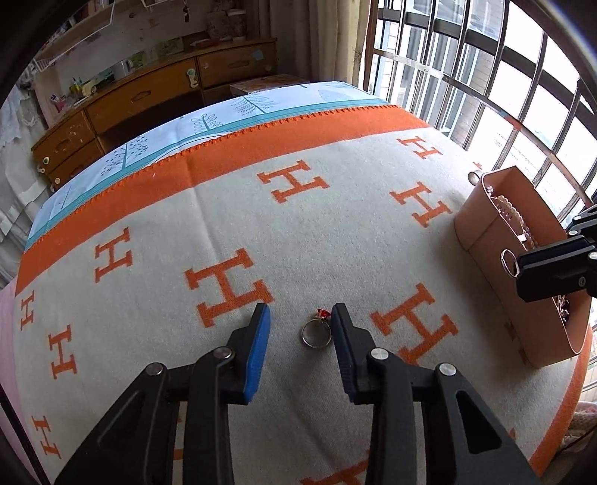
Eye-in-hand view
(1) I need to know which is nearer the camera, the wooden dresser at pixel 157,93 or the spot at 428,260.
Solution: the spot at 428,260
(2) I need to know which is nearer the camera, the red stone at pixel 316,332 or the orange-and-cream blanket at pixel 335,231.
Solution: the red stone
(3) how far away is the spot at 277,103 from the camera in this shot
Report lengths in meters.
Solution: about 0.29 meters
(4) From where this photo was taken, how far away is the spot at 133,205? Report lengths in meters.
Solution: about 0.18 meters
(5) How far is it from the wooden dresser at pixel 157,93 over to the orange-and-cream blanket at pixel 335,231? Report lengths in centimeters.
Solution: about 95 centimeters
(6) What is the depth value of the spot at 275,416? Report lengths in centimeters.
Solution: about 10 centimeters
